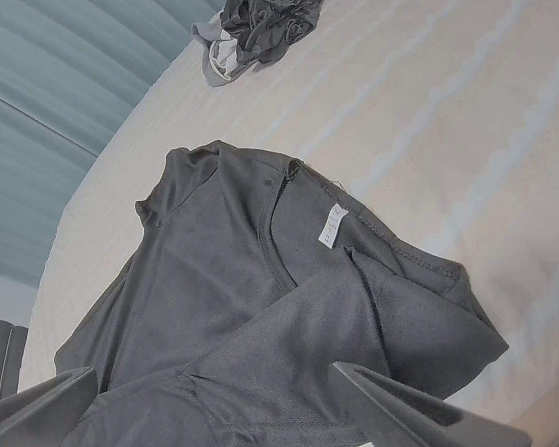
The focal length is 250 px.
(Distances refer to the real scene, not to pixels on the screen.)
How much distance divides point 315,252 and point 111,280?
14.95 inches

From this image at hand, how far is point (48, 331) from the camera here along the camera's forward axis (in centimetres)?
48.1

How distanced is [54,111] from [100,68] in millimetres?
408

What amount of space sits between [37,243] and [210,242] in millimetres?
2317

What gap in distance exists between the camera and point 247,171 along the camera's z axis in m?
0.287

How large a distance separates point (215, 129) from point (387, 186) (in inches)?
11.74

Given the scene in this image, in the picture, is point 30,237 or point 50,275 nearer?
point 50,275

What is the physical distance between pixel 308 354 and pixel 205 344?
100 millimetres

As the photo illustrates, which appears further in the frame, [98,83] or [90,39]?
[98,83]

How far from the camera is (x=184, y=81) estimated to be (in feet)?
2.319

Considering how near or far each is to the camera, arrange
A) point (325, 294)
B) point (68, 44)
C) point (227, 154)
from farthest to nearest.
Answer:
point (68, 44)
point (227, 154)
point (325, 294)

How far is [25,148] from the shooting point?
3.552 feet

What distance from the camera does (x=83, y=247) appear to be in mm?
572

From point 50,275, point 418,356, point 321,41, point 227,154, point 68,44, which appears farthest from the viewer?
point 68,44

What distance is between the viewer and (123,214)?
18.97 inches

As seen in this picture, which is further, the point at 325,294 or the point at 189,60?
the point at 189,60

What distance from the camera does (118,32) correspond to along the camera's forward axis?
1.053 metres

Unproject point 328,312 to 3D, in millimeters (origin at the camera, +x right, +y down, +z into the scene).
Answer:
(33, 55, 158)

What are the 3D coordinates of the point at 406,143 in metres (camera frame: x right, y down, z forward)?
(0.107, -0.065, 0.205)

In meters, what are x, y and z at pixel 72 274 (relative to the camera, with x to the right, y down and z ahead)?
(-0.569, 0.139, 0.539)

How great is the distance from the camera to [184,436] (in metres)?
0.163

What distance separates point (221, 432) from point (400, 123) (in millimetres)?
287

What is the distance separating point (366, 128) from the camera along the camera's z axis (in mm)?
235
